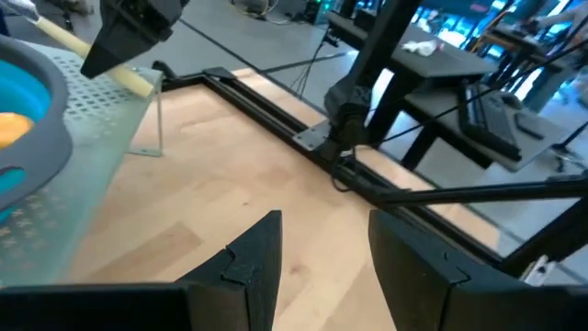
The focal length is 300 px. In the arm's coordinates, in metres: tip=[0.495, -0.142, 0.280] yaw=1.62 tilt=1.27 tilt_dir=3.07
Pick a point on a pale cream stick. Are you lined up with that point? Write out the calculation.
Pale cream stick: pixel (123, 74)
Going straight down, the gripper lands: below the image
Gap right in the image ≈ -0.181 m
Gap up in the image ≈ 0.266 m
Image right, in the arm's axes = (cos(yaw), sin(yaw)) = (cos(1.62), sin(1.62)) = (-0.049, 0.999)
Image up, in the arm's axes = (-sin(yaw), cos(yaw)) = (-0.999, -0.049)
Move = gap right × image right + gap up × image up = -0.181 × (-0.049, 0.999) + 0.266 × (-0.999, -0.049) = (-0.257, -0.194) m
New position = tip + move = (0.495, -0.142) + (-0.257, -0.194) = (0.238, -0.336) m
Length of the move = √((-0.257)² + (-0.194)²) = 0.322 m
Lined up (within 0.02 m)? 0.322 ≥ 0.02, so no
